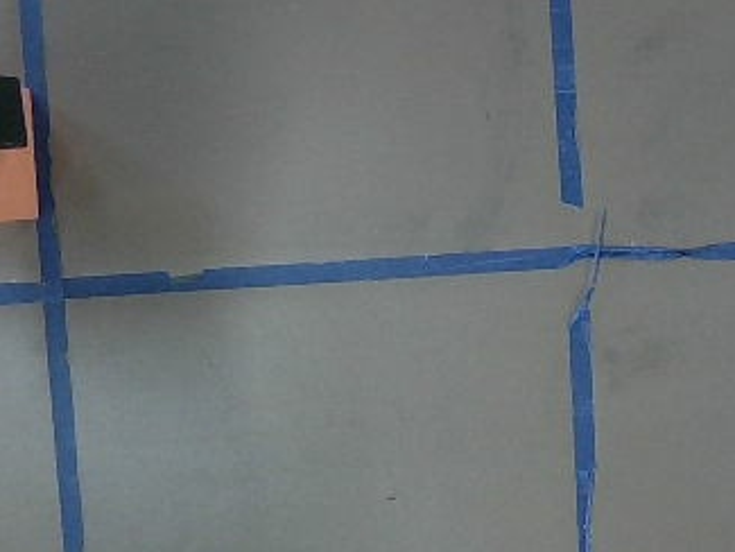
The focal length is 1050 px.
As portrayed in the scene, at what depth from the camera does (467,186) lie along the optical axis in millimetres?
481

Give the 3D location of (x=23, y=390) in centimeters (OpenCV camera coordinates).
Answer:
(-16.0, 5.3, 51.1)

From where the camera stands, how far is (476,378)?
48.9cm

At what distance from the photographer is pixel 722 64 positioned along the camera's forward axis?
46.4 cm

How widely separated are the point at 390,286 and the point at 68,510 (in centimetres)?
18.6

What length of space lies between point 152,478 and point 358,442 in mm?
99

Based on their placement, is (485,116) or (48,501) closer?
(485,116)

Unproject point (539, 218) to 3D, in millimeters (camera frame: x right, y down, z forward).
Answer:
(79, -27, 480)

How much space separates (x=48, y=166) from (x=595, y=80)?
25.5 cm

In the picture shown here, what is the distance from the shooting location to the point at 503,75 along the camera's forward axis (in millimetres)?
475

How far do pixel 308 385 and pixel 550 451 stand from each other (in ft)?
0.39

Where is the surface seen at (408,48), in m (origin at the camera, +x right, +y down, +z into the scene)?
(0.019, -0.104, 0.478)

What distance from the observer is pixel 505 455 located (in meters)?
0.49

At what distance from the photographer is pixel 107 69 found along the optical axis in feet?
1.62

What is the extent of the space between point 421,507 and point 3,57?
0.931 feet

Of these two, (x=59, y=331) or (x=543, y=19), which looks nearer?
(x=543, y=19)

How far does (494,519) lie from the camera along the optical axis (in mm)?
495

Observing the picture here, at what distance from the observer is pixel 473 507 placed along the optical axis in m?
0.49

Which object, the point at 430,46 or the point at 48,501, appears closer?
the point at 430,46

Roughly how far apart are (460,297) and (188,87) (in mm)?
158

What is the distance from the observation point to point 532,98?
0.47m
